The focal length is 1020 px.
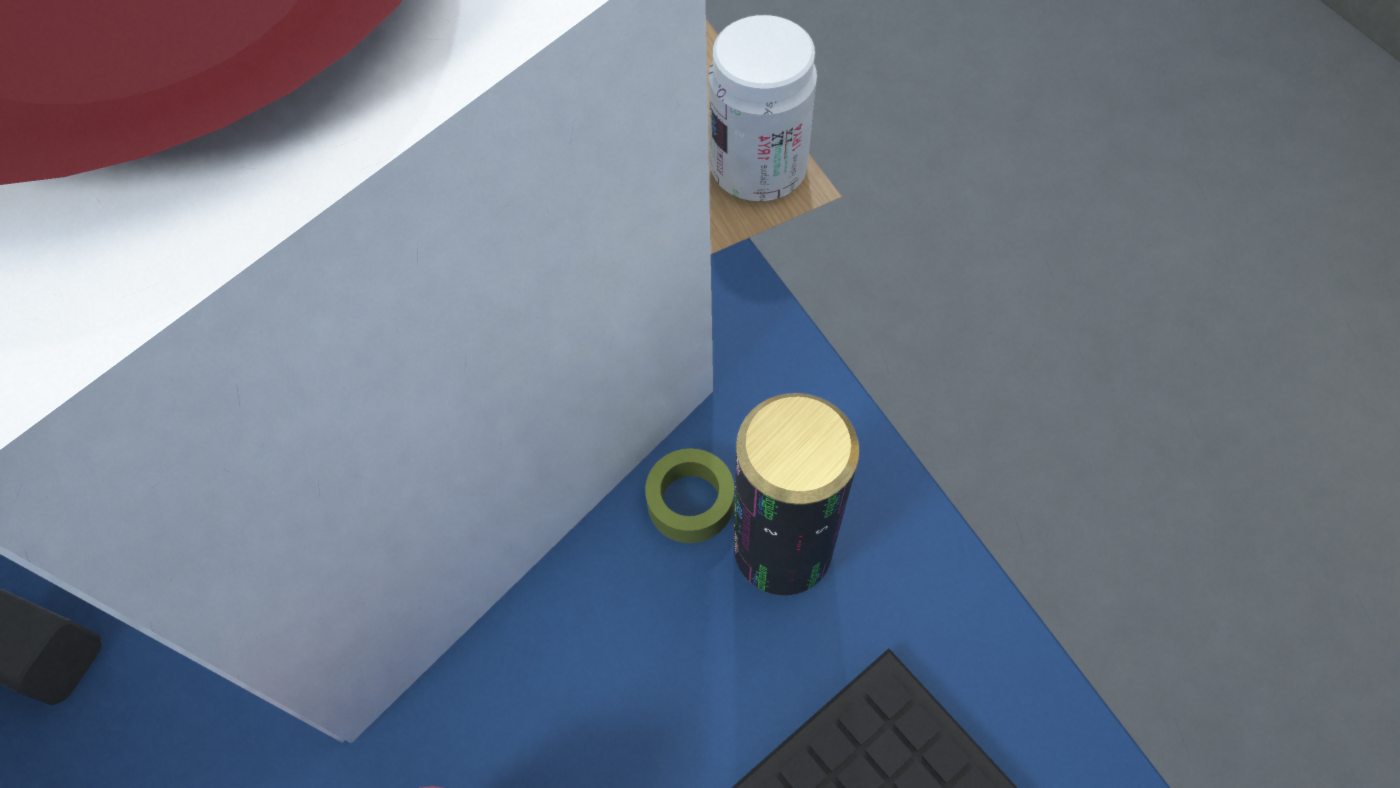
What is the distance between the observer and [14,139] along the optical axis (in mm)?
277

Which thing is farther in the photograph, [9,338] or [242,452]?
[242,452]

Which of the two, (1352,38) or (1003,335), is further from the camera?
(1352,38)

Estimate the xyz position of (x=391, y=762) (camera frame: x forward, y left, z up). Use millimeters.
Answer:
(507, 153, -183)

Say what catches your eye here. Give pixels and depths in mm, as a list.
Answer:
- can (791,490): 427 mm

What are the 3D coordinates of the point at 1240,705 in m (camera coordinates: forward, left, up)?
(1.242, -0.657, -0.379)

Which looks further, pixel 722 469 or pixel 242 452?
pixel 722 469

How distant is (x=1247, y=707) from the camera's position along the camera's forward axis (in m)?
1.241

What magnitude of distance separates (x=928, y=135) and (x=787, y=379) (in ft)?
3.962

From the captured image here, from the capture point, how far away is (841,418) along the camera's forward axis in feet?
1.454

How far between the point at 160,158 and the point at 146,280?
0.043 m

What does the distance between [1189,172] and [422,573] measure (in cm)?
155.7

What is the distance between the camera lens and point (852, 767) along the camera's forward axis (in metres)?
0.485

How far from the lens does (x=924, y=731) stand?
49.2cm

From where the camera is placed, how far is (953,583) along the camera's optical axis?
54.5 centimetres

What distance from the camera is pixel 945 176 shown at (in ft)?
5.408

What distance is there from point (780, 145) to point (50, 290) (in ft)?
1.422

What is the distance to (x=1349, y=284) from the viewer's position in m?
1.532
